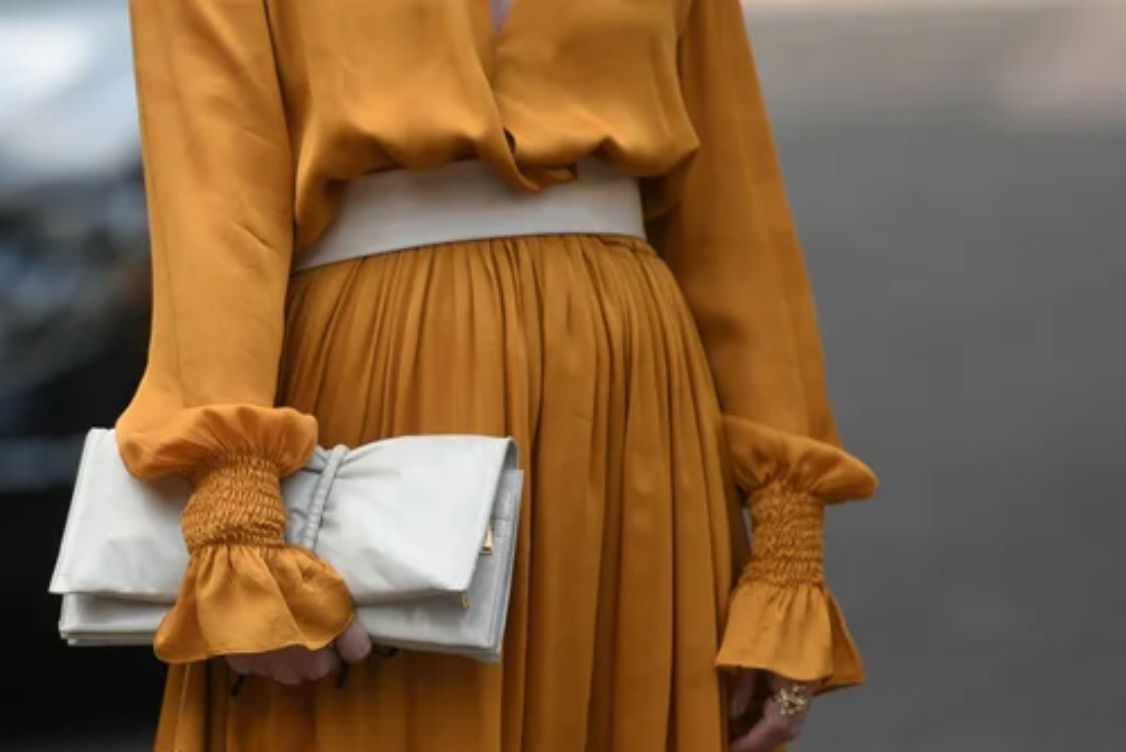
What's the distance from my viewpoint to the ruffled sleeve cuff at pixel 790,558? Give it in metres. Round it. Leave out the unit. 2.0
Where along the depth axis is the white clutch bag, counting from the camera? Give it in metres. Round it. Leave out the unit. 1.8
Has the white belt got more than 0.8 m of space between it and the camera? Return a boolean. true
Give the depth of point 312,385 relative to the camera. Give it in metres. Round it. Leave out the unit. 1.9
